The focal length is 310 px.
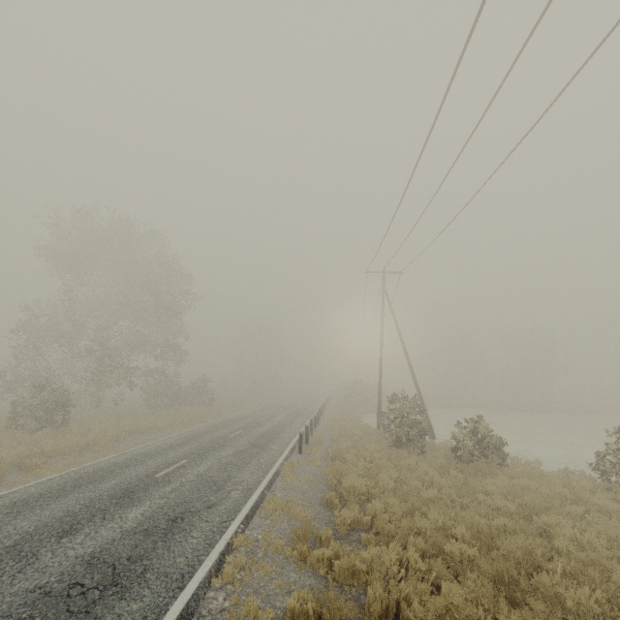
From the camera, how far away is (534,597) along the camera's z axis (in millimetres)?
5203

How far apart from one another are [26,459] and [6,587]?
9257 mm

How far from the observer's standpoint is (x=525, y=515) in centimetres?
937

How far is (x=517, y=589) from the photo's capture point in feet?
18.5

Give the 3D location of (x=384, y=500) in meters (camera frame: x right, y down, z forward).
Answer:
(2.22, 5.69, 9.27)

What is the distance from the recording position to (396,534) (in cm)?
751

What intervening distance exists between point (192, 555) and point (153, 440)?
13.4 metres

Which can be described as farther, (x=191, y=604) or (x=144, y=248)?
(x=144, y=248)

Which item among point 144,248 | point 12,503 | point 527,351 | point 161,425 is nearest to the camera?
point 12,503

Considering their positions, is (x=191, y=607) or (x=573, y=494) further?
(x=573, y=494)

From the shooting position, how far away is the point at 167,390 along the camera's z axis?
103ft

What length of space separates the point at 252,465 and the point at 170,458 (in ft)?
11.5

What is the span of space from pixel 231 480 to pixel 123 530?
405 cm

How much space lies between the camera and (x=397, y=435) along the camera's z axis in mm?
15383

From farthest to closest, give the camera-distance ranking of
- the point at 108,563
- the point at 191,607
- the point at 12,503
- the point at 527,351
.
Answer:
the point at 527,351, the point at 12,503, the point at 108,563, the point at 191,607

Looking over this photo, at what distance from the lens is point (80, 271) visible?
27.1 m

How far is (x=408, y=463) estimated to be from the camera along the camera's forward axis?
42.7 ft

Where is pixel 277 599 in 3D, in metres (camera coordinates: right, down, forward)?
(-0.55, 4.93, 5.29)

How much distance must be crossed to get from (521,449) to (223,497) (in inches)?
776

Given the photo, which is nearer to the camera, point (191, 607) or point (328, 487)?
point (191, 607)
